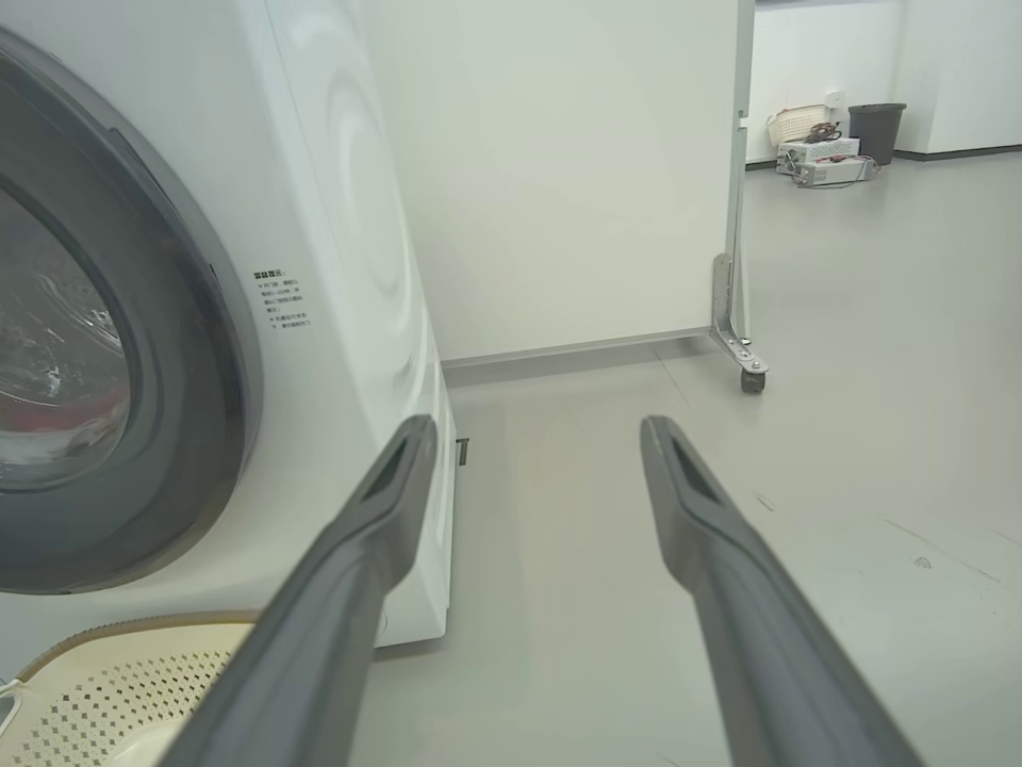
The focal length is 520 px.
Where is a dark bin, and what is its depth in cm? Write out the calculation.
Location: (875, 118)
Edges: (877, 103), (877, 162)
Size in pixels = 162 - 103 = 59 px
Actual size: about 25.3 cm
Depth = focal length * actual size / size in pixels = 520 * 25.3 / 59 = 223.0 cm
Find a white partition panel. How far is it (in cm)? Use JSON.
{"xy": [573, 160], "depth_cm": 85.2}
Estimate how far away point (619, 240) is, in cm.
92.4
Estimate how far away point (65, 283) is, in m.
0.38
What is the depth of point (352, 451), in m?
0.43
